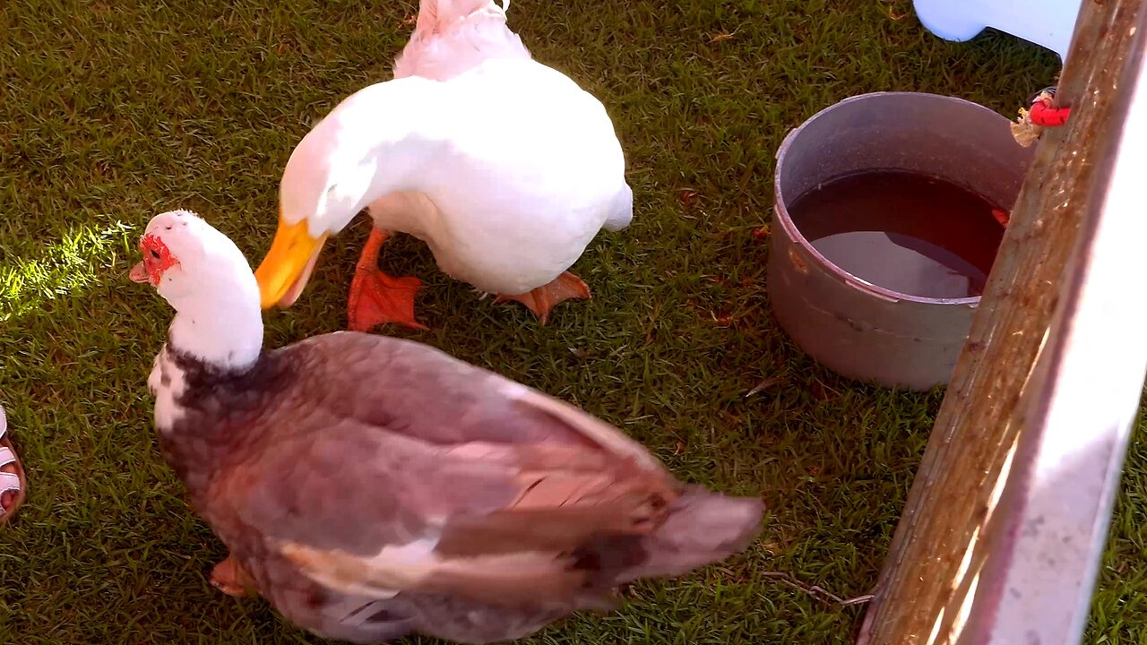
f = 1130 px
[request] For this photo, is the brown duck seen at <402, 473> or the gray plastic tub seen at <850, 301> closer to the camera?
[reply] The brown duck
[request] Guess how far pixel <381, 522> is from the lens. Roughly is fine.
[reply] 94 centimetres
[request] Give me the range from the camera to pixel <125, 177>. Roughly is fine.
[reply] 148 centimetres
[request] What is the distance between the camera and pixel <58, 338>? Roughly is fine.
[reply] 135 centimetres
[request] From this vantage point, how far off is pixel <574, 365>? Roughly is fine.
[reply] 135 centimetres
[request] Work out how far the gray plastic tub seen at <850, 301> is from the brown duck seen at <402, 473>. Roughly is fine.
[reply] 50 centimetres
